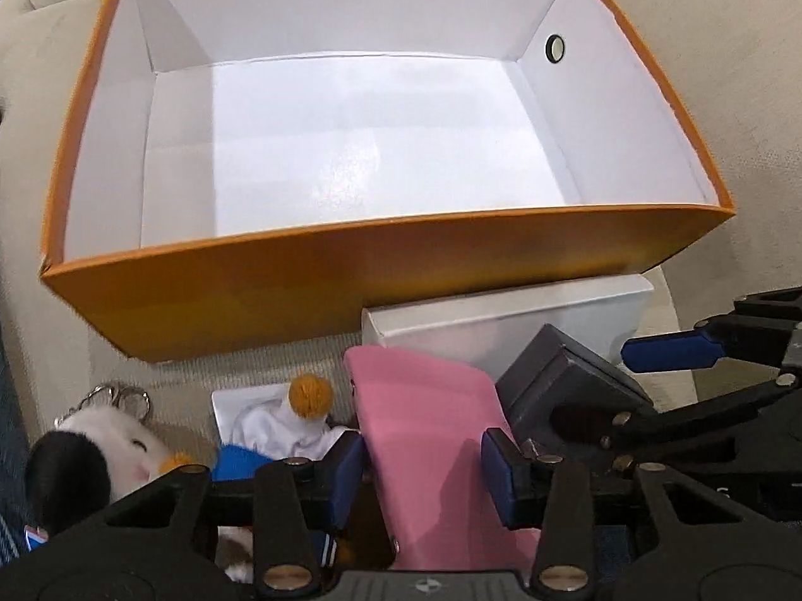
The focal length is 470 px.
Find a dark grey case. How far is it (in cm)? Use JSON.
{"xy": [569, 386], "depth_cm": 19.2}
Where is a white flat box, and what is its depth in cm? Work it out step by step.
Pixel: (506, 317)
Endpoints: (504, 291), (514, 361)
Apparent size = √((514 − 504)² + (361 − 291)²) = 71 px
Actual size ≈ 3.3 cm
Distance from the camera = focal length × actual size ÷ apparent size = 470 × 3.3 ÷ 71 = 21.8 cm
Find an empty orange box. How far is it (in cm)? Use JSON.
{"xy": [360, 259], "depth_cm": 15.5}
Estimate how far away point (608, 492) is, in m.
0.09
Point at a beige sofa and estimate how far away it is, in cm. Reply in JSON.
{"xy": [771, 64], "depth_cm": 22.5}
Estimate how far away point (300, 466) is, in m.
0.10
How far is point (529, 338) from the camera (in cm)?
21.3
